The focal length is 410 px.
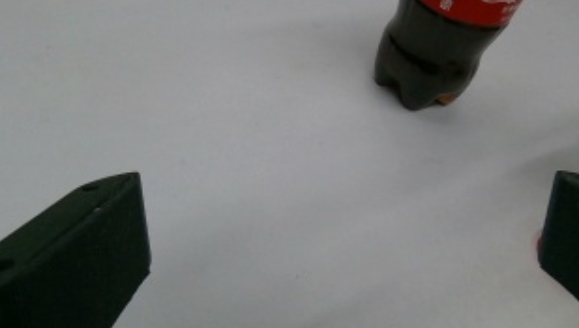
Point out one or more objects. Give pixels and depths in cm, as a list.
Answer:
- bottle (454, 32): 21.0 cm

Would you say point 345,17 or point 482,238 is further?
point 345,17

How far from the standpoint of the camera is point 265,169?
8.23 inches

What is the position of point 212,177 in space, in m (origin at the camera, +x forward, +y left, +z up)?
(0.201, 0.037, -0.007)

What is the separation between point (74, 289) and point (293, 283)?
11.4 centimetres

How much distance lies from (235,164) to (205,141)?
0.068 feet

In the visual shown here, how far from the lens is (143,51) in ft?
0.819

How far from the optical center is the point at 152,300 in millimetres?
160

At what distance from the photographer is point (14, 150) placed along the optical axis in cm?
19.2

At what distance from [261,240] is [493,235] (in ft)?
0.401

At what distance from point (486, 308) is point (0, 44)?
28.5 cm

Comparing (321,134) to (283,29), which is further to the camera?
(283,29)

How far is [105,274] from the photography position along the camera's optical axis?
7.9 cm

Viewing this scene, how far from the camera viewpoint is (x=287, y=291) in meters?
0.170

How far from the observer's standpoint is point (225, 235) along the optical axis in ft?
0.599

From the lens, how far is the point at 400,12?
0.231 metres

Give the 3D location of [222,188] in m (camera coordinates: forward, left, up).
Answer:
(0.198, 0.032, -0.012)

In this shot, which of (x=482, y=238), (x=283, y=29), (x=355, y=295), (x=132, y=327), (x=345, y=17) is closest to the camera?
(x=132, y=327)
